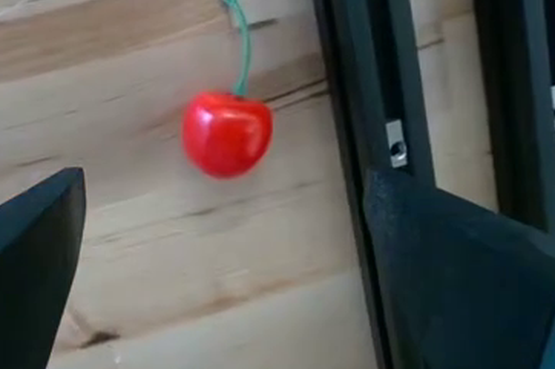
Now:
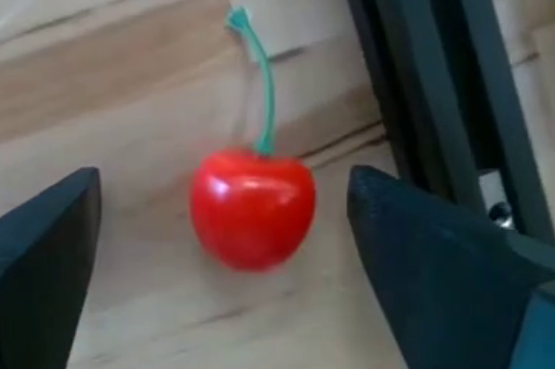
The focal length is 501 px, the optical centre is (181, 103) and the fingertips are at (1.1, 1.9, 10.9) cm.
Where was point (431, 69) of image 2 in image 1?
[362, 44]
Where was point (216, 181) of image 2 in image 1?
[203, 112]
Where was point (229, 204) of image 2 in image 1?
[211, 130]
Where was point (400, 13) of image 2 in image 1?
[346, 1]
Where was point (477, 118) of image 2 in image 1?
[390, 82]
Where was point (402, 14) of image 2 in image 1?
[347, 2]
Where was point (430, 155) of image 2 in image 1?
[355, 106]
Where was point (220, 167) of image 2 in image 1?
[206, 103]
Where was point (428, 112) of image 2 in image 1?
[357, 75]
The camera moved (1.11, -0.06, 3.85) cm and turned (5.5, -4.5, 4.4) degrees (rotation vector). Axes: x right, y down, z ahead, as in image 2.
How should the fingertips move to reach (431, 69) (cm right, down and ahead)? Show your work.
Match in image 1: (362, 44)
Lens distortion: small
Corrected for the turn = (362, 44) rotated by (-5.5, 4.5, -4.4) degrees = (403, 76)
Parallax in x = 403 - 431 = -28 px
Pixels from centre = 403 - 181 = 222 px
Depth = (focal length * move right - pixels from centre * move ahead) / parallax = (501 * 1.11 - 222 * 3.85) / (-28) = (556.11 - 854.7) / (-28) = -298.59 / (-28) = 10.7 cm
Right of the camera = (x - centre x) * depth / focal length = (431 - 181) * 10.7 / 501 = 5.3 cm
Down from the camera = (y - centre y) * depth / focal length = (69 - 103) * 10.7 / 501 = -0.7 cm
From the fingertips = (right, down, depth) - fingertips = (5.3, -0.7, 10.7) - (1.1, 1.9, 10.9) = (4.2, -2.6, -0.2) cm
Between the fingers? no
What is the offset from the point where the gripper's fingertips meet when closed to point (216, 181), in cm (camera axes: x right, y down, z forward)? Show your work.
Match in image 1: (203, 112)
Lens distortion: small
Corrected for the turn = (203, 112) rotated by (-5.5, 4.5, -4.4) degrees = (245, 157)
Parallax in x = 245 - 216 = 29 px
Pixels from centre = 245 - 181 = 64 px
Depth = (focal length * move right - pixels from centre * move ahead) / parallax = (501 * 1.11 - 64 * 3.85) / 29 = (556.11 - 246.4) / 29 = 309.71 / 29 = 10.7 cm
Right of the camera = (x - centre x) * depth / focal length = (216 - 181) * 10.7 / 501 = 0.7 cm
Down from the camera = (y - centre y) * depth / focal length = (181 - 103) * 10.7 / 501 = 1.7 cm
From the fingertips = (right, down, depth) - fingertips = (0.7, 1.7, 10.7) - (1.1, 1.9, 10.9) = (-0.4, -0.2, -0.2) cm
Between the fingers? yes
